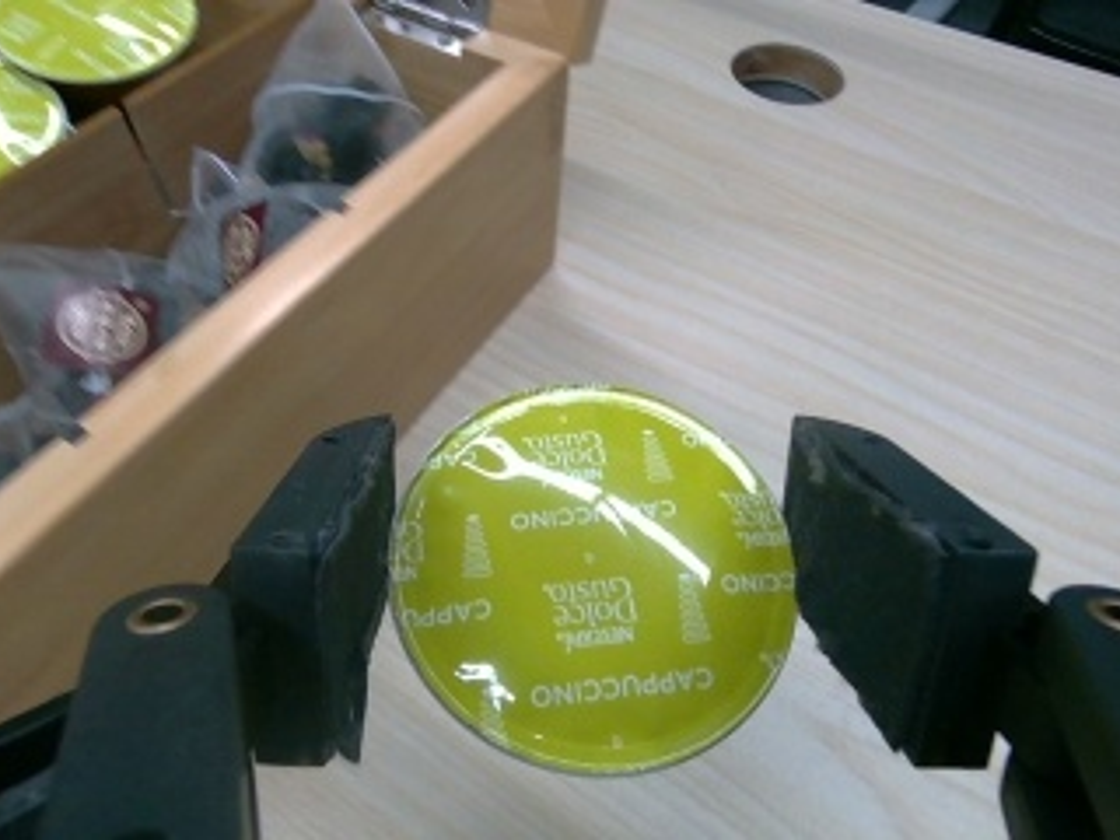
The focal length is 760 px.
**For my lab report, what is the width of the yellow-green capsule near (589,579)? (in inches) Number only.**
1.8

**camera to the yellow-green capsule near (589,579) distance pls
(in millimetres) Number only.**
86

